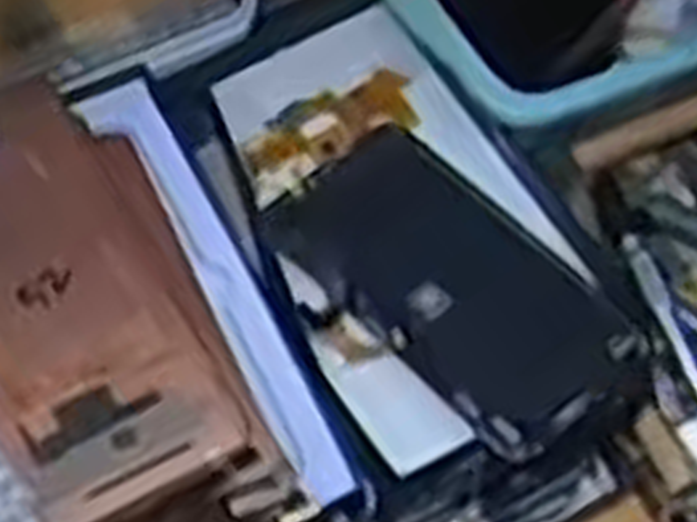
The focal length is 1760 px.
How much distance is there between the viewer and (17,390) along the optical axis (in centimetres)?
53.8

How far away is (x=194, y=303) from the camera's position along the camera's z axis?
0.556m

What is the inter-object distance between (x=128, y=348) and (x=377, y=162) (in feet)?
0.447

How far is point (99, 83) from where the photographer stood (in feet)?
1.951

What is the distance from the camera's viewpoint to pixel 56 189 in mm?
569

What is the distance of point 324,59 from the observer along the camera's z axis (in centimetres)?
66.7

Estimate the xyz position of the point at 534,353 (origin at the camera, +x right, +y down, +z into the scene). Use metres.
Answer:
(0.061, 0.031, 0.578)

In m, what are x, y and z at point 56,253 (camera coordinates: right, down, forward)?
(-0.091, -0.003, 0.557)

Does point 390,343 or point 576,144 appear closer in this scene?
point 390,343

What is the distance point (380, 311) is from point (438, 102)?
93 mm

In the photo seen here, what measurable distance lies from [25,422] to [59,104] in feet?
0.372

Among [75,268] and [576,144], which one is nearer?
[75,268]

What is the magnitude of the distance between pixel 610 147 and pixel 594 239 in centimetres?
5.4

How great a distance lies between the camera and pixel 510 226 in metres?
0.613

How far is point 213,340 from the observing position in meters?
0.548

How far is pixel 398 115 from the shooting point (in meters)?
0.647

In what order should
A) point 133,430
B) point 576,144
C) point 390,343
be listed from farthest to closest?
1. point 576,144
2. point 390,343
3. point 133,430

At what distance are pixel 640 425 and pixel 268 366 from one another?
0.138 meters

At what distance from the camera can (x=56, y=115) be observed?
58.4cm

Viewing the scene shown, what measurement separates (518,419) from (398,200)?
100mm

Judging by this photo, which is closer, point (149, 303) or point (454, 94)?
point (149, 303)

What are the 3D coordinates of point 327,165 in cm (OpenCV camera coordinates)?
(-0.8, -3.4, 63.3)

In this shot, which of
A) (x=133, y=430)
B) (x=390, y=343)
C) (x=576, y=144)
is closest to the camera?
(x=133, y=430)
